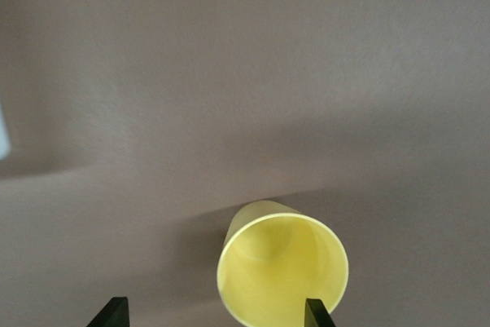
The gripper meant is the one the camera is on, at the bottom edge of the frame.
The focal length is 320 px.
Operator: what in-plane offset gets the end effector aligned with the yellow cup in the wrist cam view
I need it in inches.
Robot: right by 1.8 in, up by 0.3 in
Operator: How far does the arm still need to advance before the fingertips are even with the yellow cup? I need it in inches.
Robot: 3.6 in
